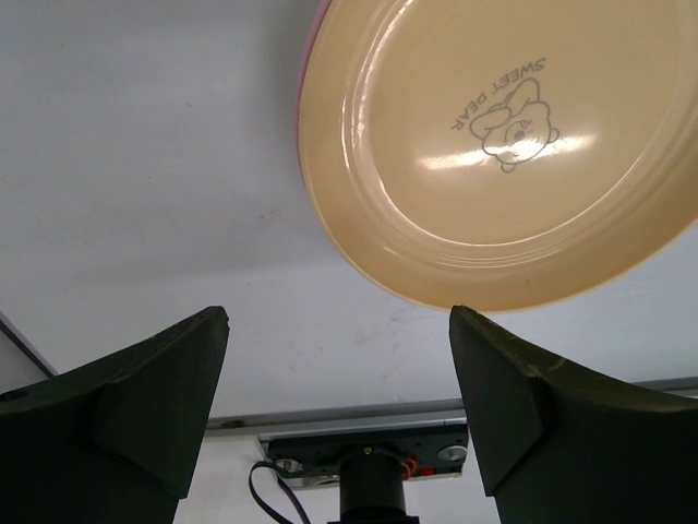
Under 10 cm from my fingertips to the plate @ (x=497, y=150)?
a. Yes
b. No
b. No
